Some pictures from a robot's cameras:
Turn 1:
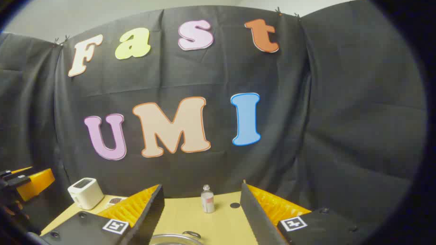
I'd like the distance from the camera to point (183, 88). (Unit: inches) 29.5
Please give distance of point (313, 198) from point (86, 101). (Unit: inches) 62.3
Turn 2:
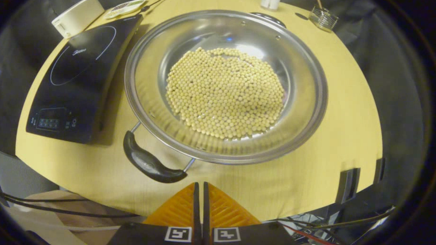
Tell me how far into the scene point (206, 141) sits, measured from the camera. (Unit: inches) 7.4
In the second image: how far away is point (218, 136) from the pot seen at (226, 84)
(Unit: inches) 3.7
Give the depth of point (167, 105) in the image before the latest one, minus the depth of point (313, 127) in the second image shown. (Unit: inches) 22.7
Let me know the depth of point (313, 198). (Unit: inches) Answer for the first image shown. 29.3
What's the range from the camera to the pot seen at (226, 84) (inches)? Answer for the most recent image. 9.1
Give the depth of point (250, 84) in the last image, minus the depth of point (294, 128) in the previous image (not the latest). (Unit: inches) -26.2
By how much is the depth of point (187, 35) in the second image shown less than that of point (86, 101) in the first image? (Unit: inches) 15.4
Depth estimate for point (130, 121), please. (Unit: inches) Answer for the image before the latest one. 27.4
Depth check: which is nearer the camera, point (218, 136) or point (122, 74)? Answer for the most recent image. point (218, 136)
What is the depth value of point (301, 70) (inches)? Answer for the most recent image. 8.0
